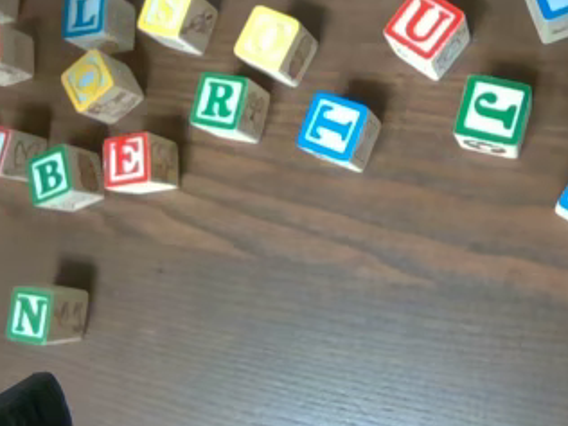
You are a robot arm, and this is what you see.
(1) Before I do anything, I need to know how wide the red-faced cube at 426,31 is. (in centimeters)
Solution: approx. 3.7 centimeters
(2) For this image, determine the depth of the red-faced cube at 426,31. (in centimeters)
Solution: approx. 28.5 centimeters
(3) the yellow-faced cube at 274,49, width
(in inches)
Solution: approx. 1.5 inches
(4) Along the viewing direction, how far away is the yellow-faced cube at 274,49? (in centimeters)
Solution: approx. 31.1 centimeters
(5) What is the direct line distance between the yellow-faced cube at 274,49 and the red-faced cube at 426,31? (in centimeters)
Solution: approx. 8.2 centimeters
